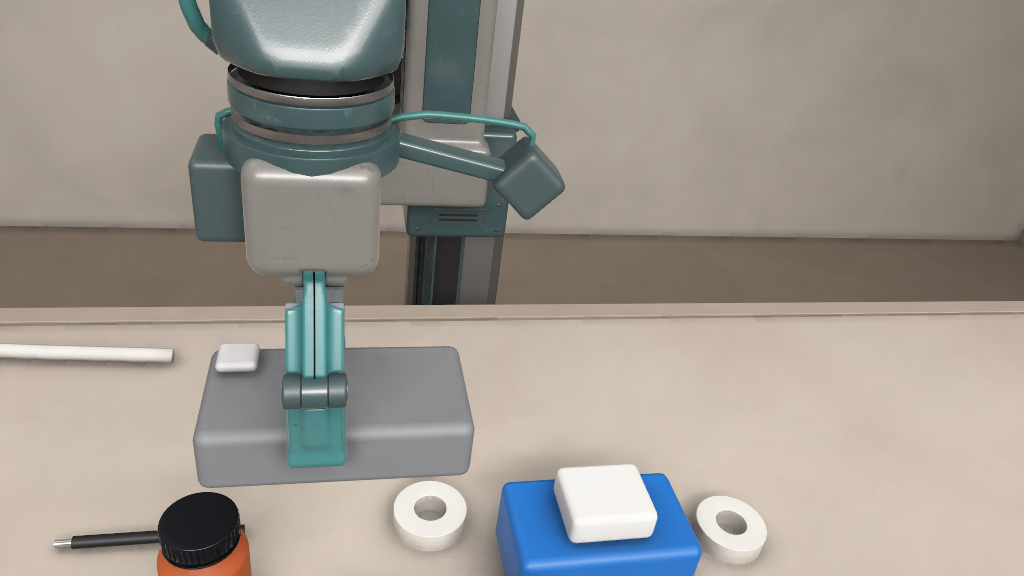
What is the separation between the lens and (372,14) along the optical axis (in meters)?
0.270

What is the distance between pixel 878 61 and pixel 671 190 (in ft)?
2.733

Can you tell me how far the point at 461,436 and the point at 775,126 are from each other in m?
2.635

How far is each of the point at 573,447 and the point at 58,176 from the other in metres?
2.200

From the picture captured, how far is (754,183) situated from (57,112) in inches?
91.55

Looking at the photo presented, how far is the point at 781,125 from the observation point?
2734 mm

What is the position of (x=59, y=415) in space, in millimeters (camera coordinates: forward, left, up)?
(731, 434, -122)

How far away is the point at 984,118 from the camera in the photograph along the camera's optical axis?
288.5 cm

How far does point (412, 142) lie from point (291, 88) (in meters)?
0.057

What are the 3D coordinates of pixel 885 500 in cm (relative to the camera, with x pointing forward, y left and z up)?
(76.6, -37.5, -21.3)

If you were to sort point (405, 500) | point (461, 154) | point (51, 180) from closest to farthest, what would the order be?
point (461, 154)
point (405, 500)
point (51, 180)

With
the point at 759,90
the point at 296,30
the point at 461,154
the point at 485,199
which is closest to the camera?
the point at 296,30

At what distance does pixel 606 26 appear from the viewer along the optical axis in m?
2.420

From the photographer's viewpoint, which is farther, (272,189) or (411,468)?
(411,468)

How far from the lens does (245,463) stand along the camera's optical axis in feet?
1.155

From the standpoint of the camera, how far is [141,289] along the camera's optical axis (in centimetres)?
219.5

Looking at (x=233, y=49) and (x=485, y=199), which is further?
(x=485, y=199)

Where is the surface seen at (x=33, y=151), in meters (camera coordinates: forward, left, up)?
(2.292, 1.438, 0.410)

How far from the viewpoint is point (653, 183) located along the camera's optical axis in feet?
9.063

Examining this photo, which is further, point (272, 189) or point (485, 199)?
point (485, 199)

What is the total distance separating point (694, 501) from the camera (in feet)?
2.408

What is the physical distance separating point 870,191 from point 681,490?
2.605 meters

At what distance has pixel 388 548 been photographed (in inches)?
25.43
